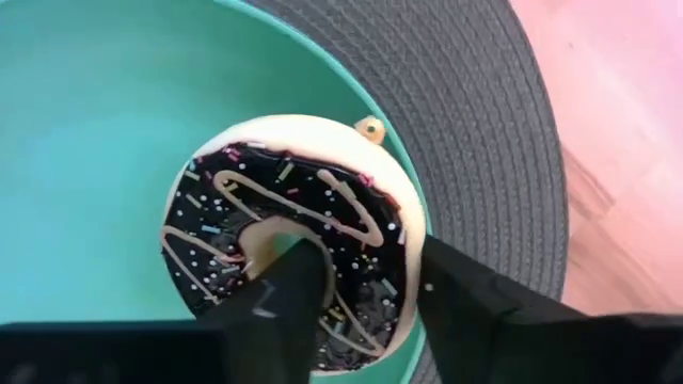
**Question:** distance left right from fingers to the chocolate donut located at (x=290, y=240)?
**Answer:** 2.4 cm to the left, more or less.

